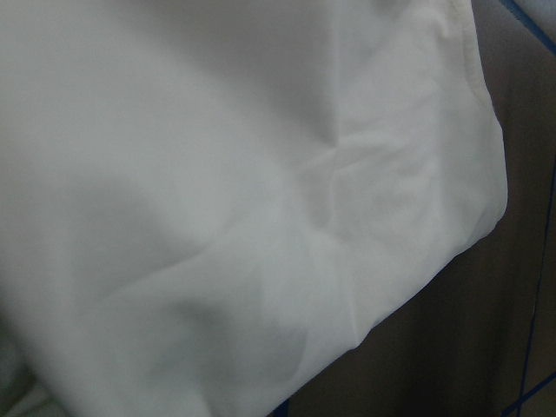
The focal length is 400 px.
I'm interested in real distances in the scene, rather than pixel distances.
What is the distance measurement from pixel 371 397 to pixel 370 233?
11.0 cm

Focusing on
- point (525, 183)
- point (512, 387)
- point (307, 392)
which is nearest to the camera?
point (307, 392)

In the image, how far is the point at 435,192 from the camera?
0.282 m

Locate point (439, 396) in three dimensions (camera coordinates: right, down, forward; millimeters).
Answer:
(130, 151, 327)

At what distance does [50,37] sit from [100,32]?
0.015 m

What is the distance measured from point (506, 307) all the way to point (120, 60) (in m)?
0.416

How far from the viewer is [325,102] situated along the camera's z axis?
7.91 inches

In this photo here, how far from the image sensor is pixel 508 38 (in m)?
0.343

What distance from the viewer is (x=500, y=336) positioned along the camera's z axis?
405mm

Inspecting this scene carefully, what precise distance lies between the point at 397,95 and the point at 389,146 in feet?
0.103

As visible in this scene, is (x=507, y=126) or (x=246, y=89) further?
(x=507, y=126)

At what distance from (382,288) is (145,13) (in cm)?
19.1

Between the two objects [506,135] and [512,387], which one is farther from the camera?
[512,387]

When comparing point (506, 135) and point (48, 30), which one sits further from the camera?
point (506, 135)

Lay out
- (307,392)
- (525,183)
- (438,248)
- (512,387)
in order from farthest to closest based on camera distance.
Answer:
(512,387) → (525,183) → (438,248) → (307,392)

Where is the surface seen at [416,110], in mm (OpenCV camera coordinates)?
(88, -64, 257)

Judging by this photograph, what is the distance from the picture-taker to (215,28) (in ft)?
0.517

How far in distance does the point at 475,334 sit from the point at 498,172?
0.476ft

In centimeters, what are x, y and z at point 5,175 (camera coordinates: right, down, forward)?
(-8.0, -1.0, 11.8)

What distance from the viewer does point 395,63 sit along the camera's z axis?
0.238m

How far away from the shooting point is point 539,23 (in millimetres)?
386

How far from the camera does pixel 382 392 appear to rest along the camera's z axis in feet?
0.885

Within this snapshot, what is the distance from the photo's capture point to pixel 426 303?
297 mm
